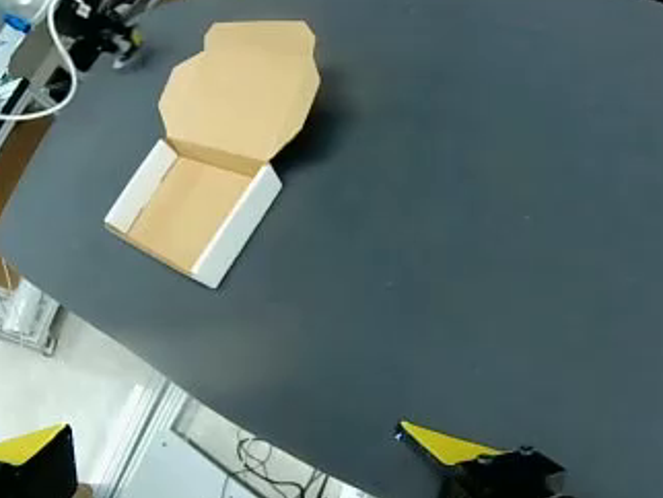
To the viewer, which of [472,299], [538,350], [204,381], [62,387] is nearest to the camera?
[538,350]

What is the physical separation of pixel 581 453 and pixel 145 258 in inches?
20.70

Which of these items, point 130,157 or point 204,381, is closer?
point 204,381

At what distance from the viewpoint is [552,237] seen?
1.172 feet

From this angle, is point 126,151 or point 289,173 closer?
point 289,173

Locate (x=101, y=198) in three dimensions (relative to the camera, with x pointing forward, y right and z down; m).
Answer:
(0.612, -0.357, -0.086)

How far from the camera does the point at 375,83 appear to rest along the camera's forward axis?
50.9 cm

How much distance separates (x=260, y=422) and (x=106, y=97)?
0.73 meters

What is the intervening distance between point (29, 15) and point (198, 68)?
36.7cm

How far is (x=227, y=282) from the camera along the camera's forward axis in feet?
1.50

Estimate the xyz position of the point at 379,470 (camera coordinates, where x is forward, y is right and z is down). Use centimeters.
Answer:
(32.2, 4.7, 17.8)

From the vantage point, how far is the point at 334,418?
354 mm

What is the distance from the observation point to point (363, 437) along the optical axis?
13.36 inches

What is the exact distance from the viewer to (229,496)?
99.6 cm

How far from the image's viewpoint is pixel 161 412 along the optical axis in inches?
49.39

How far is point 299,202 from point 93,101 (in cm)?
61.6

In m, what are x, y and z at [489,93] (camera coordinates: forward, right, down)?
(0.446, 0.184, -0.173)

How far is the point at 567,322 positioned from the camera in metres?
0.32

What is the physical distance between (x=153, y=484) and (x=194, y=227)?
980 millimetres

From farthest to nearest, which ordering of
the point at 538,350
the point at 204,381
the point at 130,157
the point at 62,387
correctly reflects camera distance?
the point at 62,387, the point at 130,157, the point at 204,381, the point at 538,350

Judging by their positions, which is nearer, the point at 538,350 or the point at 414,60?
the point at 538,350

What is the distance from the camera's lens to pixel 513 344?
0.33 m

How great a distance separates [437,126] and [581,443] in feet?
1.10
